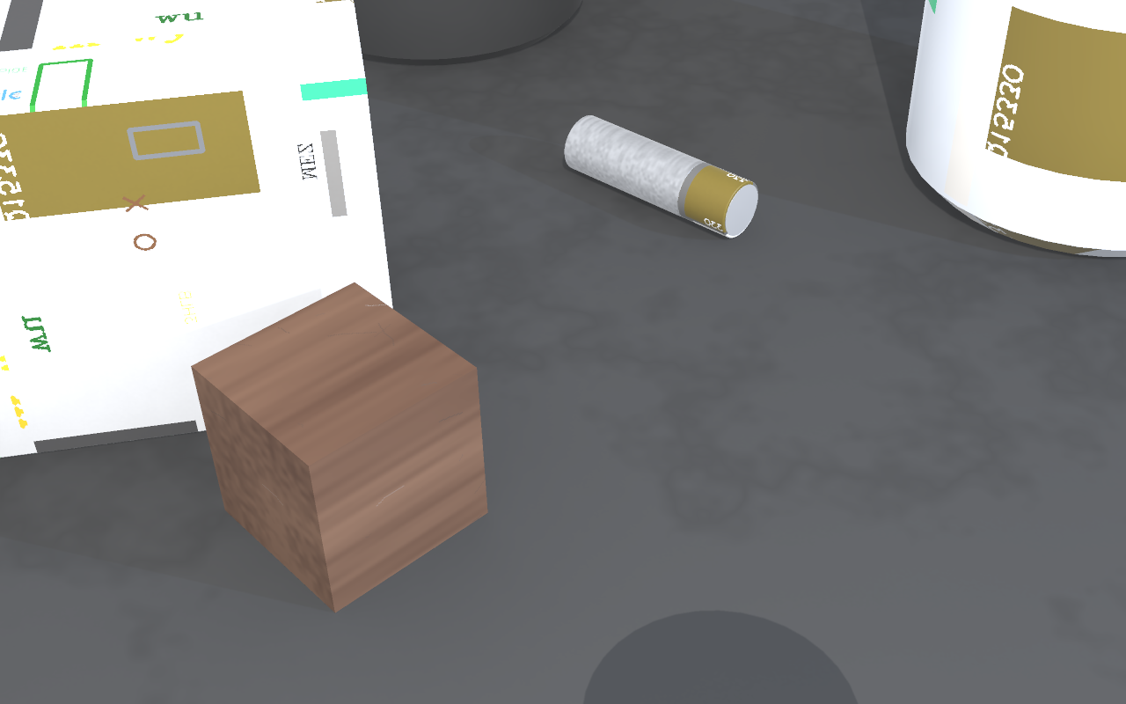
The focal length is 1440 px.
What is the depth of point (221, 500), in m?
0.28
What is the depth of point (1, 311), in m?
0.27
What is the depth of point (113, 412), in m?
0.29
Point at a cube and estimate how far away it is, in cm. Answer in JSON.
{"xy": [345, 441], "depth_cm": 23.8}
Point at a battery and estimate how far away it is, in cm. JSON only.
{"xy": [661, 176], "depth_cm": 34.5}
